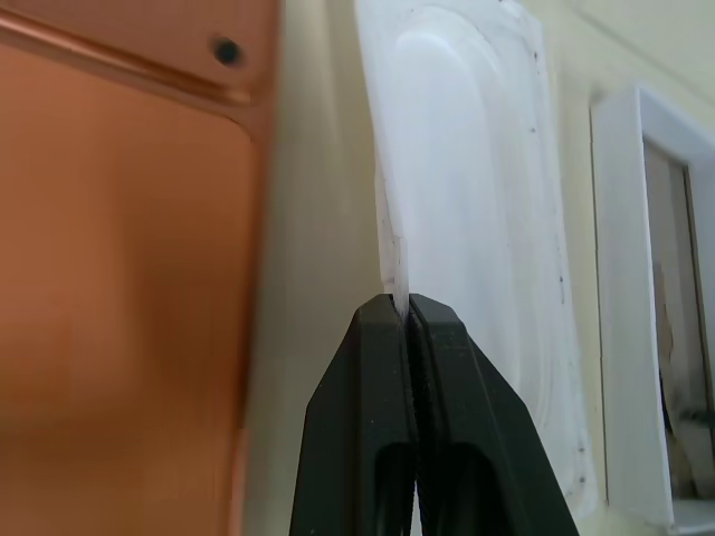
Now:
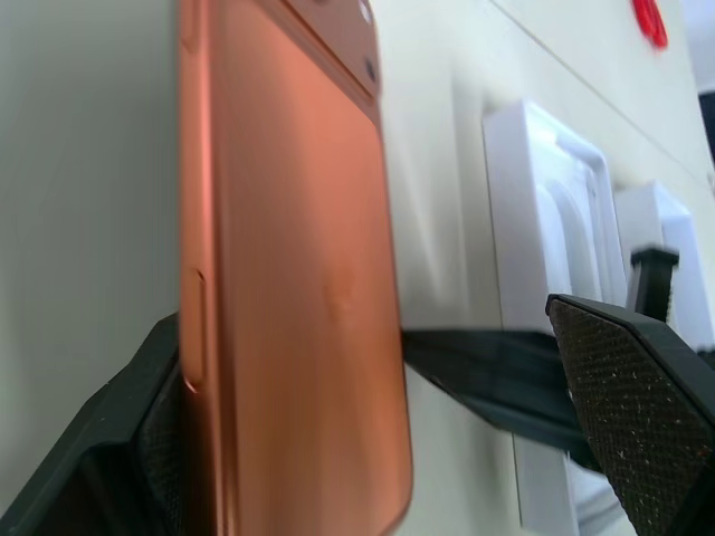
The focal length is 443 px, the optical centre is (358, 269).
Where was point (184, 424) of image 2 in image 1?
on the gripper
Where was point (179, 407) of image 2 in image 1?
on the gripper
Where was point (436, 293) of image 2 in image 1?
hidden
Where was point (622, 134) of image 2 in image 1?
out of view
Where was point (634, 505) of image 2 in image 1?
on the gripper
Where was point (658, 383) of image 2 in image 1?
on the gripper
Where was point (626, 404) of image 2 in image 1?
on the gripper
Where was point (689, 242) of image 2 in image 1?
out of view
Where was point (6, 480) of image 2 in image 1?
out of view
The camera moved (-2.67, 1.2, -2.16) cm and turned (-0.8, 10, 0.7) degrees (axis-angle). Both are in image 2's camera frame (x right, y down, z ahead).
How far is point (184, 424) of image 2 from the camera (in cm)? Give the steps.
In image 1: it moves with the camera, so can't triangulate
Depth ≈ 6.7 cm
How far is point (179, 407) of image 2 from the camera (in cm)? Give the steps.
In image 1: it moves with the camera, so can't triangulate
Depth ≈ 6.6 cm
